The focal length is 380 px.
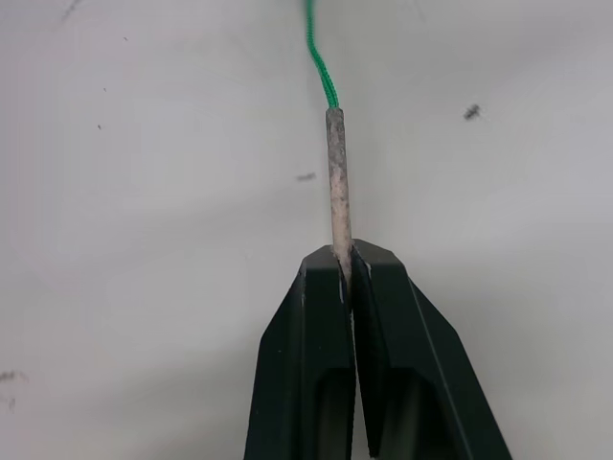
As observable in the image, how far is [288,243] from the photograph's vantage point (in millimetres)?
104

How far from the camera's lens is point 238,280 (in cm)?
10.2

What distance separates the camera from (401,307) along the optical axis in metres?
0.068

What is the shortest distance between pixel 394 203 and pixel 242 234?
4.4 centimetres

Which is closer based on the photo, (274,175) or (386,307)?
(386,307)

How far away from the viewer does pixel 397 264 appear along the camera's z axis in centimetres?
7.6

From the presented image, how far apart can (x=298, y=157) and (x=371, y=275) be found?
52 millimetres

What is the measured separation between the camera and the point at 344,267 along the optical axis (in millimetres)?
89

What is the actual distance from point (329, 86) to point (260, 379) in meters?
0.089

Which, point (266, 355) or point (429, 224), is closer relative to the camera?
point (266, 355)

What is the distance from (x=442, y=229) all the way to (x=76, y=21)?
0.155 m

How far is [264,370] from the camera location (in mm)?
63

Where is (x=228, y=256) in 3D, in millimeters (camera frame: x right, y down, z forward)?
(-22, 8, 105)

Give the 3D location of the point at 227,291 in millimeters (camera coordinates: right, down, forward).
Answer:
(-21, 17, 101)

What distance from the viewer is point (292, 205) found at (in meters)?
0.108

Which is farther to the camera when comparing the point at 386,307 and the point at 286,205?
the point at 286,205

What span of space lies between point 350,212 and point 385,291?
3.9cm

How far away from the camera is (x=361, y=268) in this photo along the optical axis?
0.258ft

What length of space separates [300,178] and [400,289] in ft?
0.169

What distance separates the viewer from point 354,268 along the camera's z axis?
0.085m

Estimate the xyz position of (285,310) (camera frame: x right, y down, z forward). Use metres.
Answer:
(-0.004, 0.016, 0.073)
